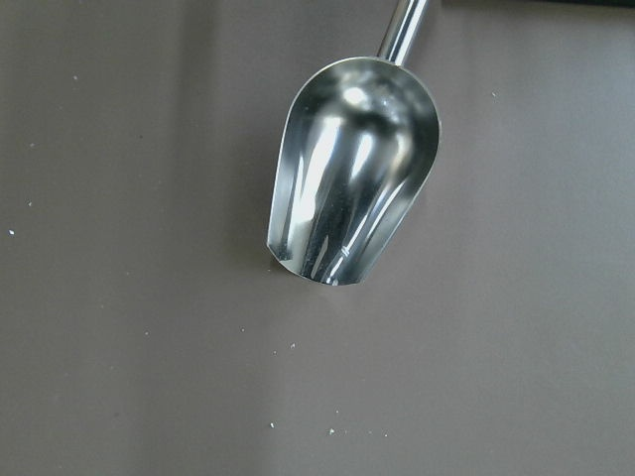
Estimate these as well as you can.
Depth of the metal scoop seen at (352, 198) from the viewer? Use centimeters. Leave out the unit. 30.5
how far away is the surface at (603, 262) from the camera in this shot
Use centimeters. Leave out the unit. 32.7
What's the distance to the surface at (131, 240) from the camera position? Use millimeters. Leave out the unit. 324
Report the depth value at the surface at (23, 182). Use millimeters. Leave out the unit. 326
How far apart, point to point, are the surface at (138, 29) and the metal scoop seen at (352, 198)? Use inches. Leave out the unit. 8.0
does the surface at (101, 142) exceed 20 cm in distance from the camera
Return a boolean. true
